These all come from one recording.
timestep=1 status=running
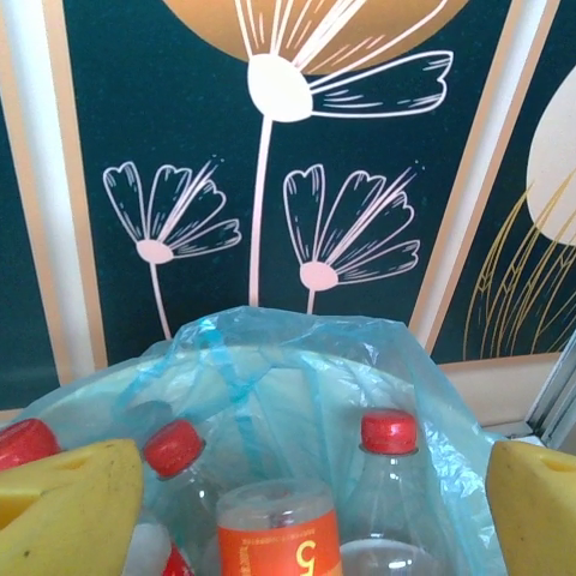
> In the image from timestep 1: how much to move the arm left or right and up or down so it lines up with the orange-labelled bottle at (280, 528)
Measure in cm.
1.4 centimetres left and 11.7 centimetres down should do it.
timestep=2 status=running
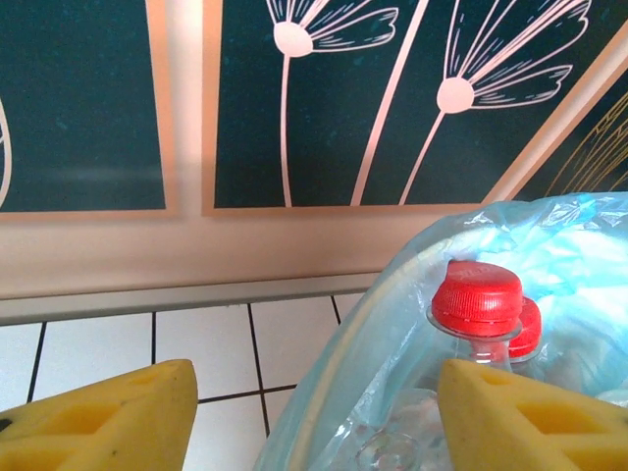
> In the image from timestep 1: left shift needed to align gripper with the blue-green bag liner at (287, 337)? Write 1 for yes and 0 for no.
1
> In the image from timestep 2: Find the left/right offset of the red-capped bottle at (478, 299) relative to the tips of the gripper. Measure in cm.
Estimate: 5.3 centimetres right.
